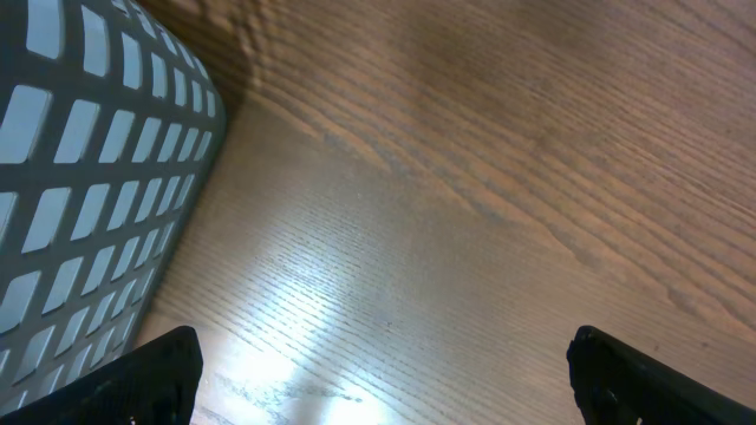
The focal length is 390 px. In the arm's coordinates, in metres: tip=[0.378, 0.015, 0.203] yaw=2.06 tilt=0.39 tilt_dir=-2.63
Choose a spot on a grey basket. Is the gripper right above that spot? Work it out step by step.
Grey basket: at (82, 177)
Spot straight below the gripper: (382, 237)
Offset right in the image ≈ -0.119 m
Offset up in the image ≈ 0.043 m
Image right, in the arm's axes = (cos(yaw), sin(yaw)) = (cos(2.06), sin(2.06)) = (-0.470, 0.883)
Image up, in the arm's axes = (-sin(yaw), cos(yaw)) = (-0.883, -0.470)
Move = offset right * image right + offset up * image up = -0.119 * (-0.470, 0.883) + 0.043 * (-0.883, -0.470) = (0.018, -0.125) m
Target = tip + move = (0.378, 0.015) + (0.018, -0.125) = (0.396, -0.110) m
Distance to move = sqrt(0.018^2 + (-0.125)^2) = 0.126 m
Lined up (within 0.02 m)? 0.126 >= 0.02, so no
